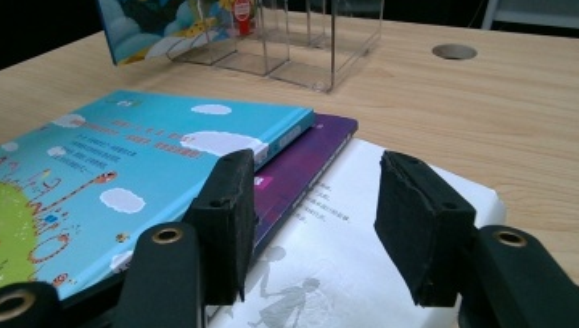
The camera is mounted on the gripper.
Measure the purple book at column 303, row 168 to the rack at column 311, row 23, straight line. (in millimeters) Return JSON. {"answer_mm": 305}
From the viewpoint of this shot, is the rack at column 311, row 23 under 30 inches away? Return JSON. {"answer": true}
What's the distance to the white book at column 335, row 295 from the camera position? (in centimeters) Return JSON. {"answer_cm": 14.4}
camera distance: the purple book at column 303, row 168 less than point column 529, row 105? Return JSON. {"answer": true}
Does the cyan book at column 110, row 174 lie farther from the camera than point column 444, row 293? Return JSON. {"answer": true}
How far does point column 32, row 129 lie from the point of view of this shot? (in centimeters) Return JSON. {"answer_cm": 35.1}
